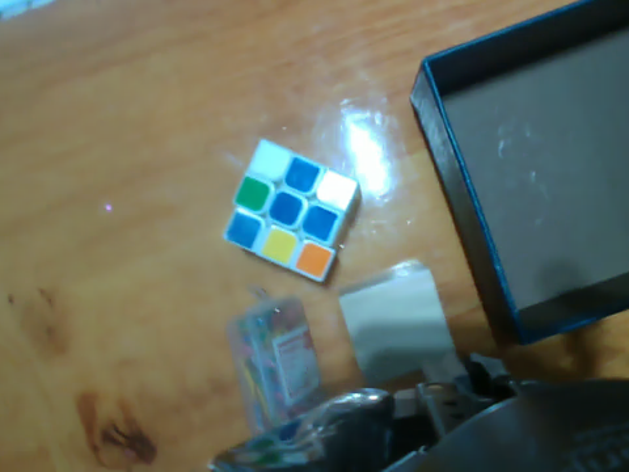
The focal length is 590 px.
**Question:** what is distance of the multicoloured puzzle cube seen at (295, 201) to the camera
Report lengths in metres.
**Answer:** roughly 0.298 m

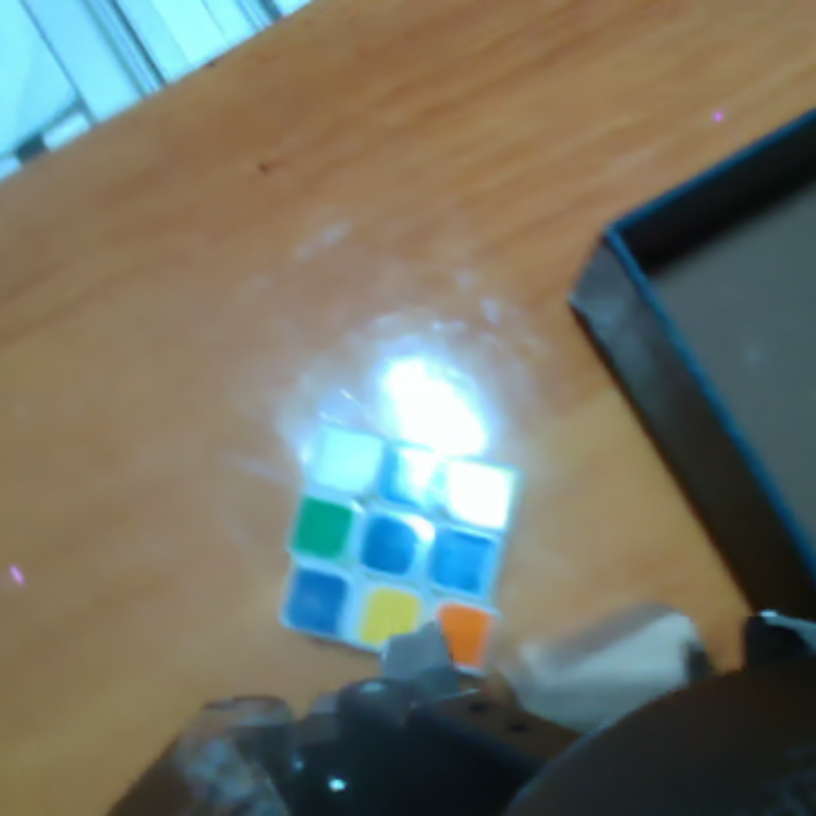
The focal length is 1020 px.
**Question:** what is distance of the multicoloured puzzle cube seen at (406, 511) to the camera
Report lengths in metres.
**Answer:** roughly 0.269 m

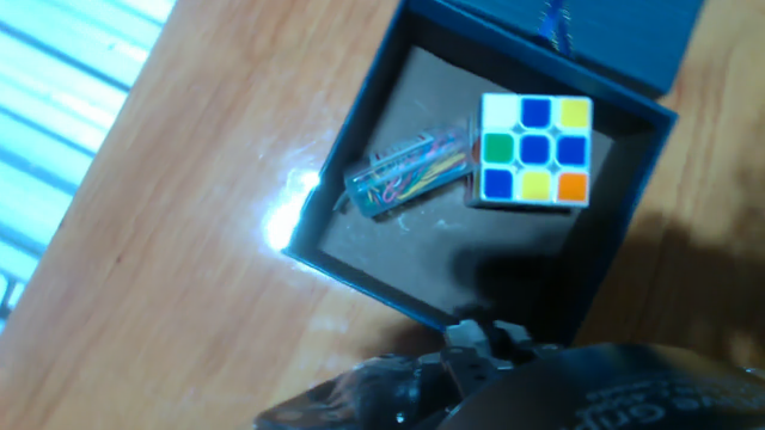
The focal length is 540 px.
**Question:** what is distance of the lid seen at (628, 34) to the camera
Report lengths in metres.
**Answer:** roughly 0.305 m

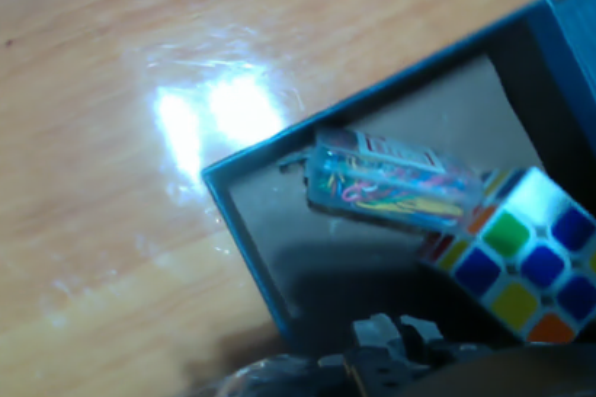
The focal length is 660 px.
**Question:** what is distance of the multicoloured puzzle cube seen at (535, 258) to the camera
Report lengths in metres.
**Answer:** roughly 0.258 m

